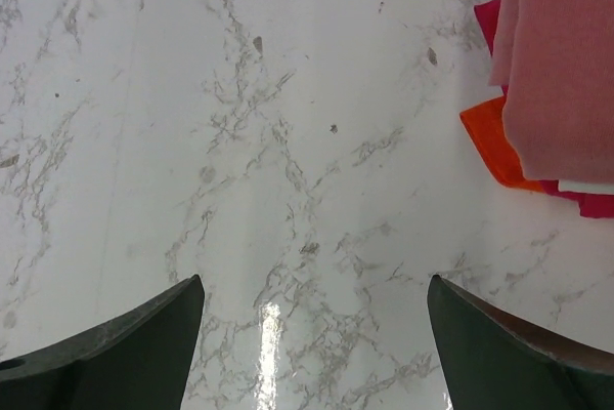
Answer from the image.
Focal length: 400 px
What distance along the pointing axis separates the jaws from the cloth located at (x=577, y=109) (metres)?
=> 0.037 metres more.
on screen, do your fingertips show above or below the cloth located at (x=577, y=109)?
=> The fingertips appear below the cloth located at (x=577, y=109) in the photo.
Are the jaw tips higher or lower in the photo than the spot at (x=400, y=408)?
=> The jaw tips are higher in the photo.
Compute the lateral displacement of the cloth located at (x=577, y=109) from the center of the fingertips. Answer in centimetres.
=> Just about 9.0 centimetres right.
